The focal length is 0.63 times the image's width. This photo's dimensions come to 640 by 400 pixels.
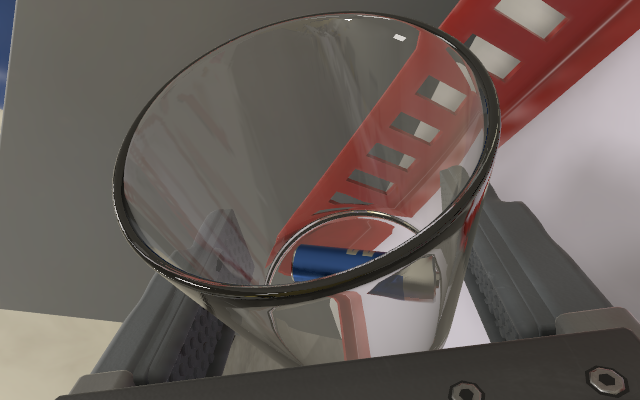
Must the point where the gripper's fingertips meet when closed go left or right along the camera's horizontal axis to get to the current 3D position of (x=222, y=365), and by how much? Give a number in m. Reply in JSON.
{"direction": "left", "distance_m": 0.036}

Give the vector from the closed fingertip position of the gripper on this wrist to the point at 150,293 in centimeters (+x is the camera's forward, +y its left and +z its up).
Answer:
(-4.1, 5.4, -1.7)

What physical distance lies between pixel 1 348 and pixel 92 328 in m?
0.522

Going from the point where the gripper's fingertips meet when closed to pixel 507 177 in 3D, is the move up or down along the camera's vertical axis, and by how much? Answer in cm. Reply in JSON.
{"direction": "up", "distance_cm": 1.9}

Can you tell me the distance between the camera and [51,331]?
2.534 m

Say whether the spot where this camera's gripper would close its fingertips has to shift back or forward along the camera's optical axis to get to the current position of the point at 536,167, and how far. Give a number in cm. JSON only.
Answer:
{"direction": "forward", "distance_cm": 3.7}

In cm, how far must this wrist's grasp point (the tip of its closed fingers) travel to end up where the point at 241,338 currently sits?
286.0

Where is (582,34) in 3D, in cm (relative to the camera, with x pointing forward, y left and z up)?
(18.2, -11.6, 7.3)

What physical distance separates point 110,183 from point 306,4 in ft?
0.756

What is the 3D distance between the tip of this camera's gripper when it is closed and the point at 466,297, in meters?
0.095

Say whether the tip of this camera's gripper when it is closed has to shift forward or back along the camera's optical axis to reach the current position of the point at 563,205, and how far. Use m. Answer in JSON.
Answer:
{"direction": "forward", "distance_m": 0.020}

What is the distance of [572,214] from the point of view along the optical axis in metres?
0.169

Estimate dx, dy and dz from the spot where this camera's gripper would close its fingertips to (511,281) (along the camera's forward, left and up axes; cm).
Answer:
(-6.6, -3.3, -0.9)

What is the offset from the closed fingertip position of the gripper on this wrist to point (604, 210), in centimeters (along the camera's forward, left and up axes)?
(0.5, -10.2, 0.4)

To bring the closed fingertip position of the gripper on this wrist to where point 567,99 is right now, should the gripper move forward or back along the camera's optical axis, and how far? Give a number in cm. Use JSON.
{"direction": "forward", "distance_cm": 3.1}

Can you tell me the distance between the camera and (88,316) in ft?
1.427

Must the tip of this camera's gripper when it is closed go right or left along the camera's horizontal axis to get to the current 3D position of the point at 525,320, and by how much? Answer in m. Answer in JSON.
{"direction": "right", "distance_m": 0.031}

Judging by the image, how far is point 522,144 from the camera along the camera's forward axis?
200mm

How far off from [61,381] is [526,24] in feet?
11.171

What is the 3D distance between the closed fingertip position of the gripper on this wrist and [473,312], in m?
0.095
